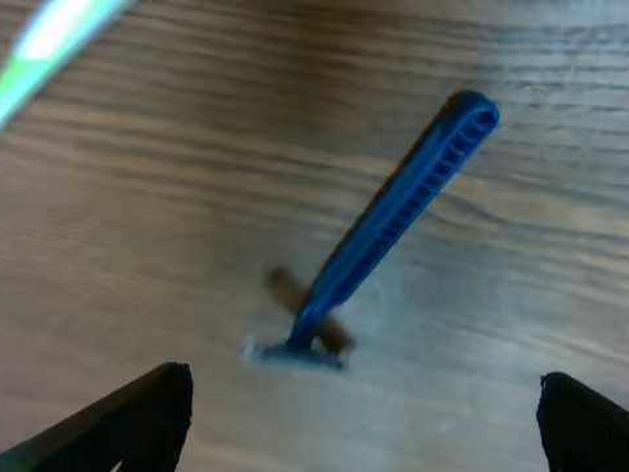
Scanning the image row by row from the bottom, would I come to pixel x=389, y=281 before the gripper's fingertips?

no

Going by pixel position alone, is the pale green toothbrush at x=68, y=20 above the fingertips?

yes

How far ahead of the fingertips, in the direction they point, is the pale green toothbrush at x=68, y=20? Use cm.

7.0

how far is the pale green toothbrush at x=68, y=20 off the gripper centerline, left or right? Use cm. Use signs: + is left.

+8.7

